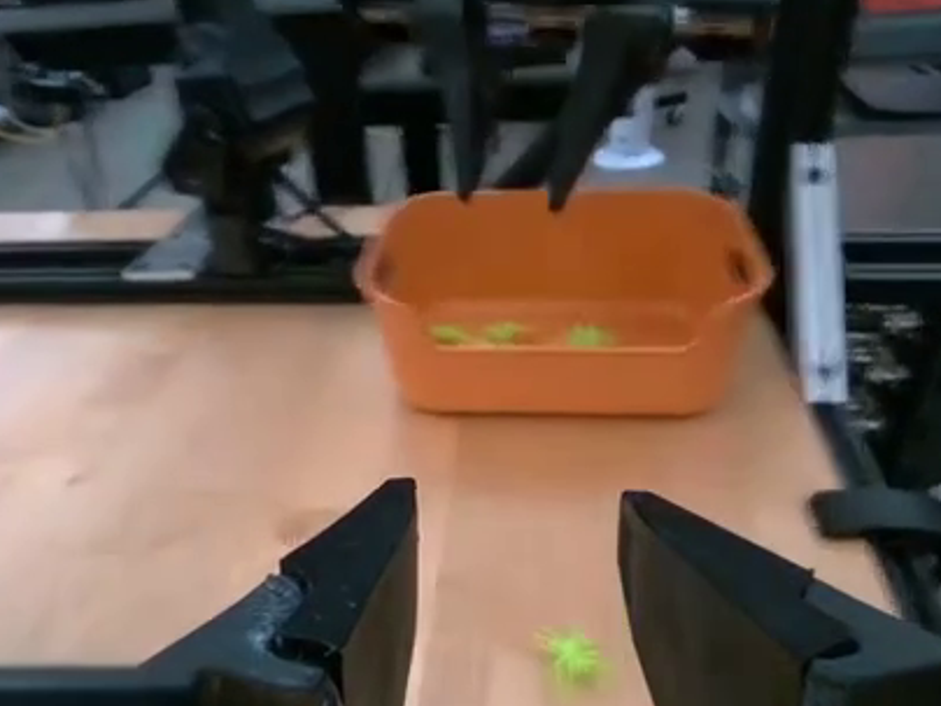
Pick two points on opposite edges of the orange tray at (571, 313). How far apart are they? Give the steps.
Real size ≈ 18.7 cm
Edge pixels: (371, 301), (755, 301)
Size in the image = 755 - 371 = 384 px
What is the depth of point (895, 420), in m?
0.54
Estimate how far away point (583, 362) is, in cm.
38.5
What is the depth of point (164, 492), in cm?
38.8
